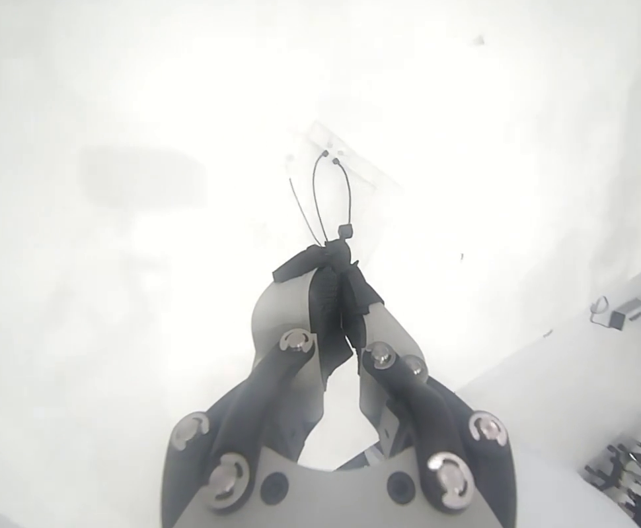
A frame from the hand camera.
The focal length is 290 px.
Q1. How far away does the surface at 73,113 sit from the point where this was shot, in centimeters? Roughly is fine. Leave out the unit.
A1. 20

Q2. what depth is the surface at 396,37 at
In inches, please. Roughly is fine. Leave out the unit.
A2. 10

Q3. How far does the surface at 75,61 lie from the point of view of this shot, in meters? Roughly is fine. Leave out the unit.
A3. 0.19

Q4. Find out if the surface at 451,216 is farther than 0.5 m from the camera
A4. No.

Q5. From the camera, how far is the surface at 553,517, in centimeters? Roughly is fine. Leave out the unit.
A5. 32

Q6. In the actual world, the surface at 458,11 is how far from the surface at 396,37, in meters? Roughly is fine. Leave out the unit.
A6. 0.07

